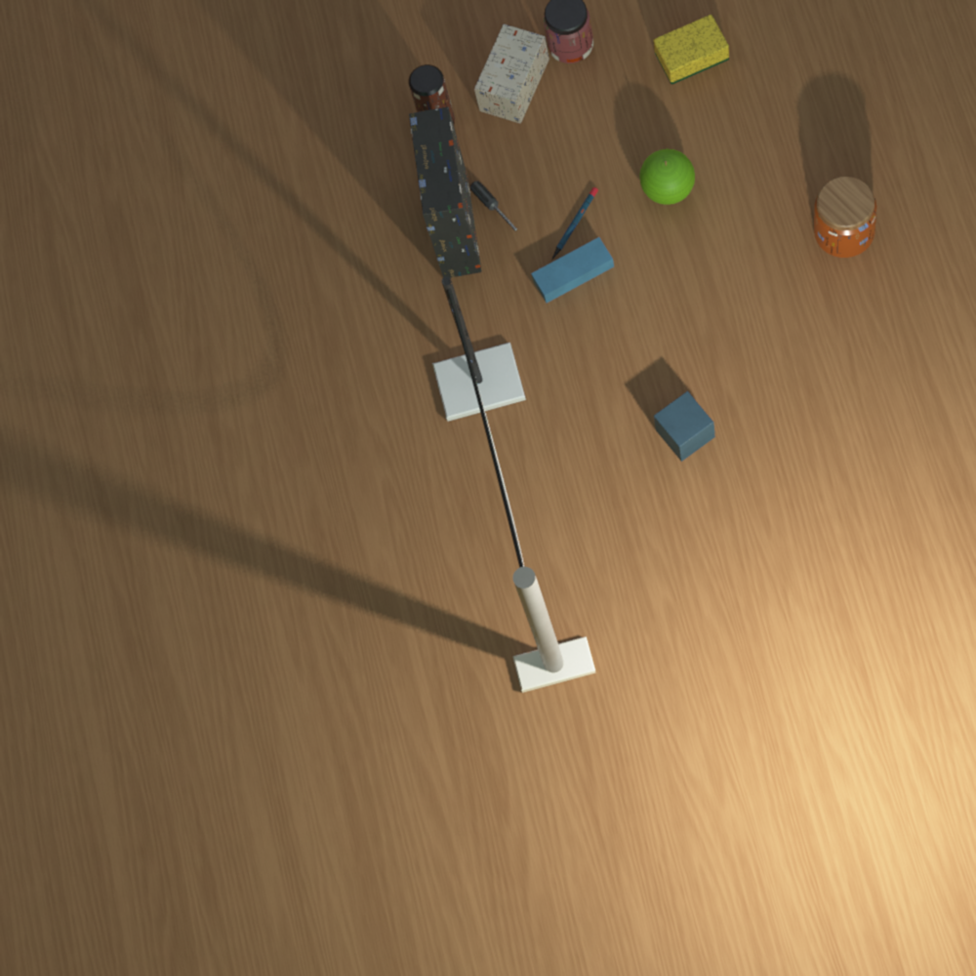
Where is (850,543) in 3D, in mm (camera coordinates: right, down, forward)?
(509, 77, 3382)

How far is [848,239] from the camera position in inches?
136.54

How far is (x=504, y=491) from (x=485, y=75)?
810 mm

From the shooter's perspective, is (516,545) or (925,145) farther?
(925,145)

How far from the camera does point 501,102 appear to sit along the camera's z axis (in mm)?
3630

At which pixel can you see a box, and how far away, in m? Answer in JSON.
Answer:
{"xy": [445, 192], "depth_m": 3.404}

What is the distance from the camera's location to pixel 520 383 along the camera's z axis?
3.510 meters

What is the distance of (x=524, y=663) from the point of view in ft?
11.035

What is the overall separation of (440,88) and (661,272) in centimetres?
42.5

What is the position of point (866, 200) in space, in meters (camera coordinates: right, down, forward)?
(0.541, -0.411, 3.448)

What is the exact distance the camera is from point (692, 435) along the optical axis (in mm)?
3400

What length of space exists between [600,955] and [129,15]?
1661 mm

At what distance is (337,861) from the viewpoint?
331.5cm

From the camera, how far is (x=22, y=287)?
3.677 m

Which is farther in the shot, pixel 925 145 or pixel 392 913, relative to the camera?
pixel 925 145

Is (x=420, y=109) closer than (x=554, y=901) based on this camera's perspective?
No

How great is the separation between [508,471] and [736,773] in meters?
0.549

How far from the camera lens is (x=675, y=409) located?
134.50 inches

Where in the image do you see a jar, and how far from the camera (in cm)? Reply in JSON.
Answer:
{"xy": [568, 30], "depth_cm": 360.6}
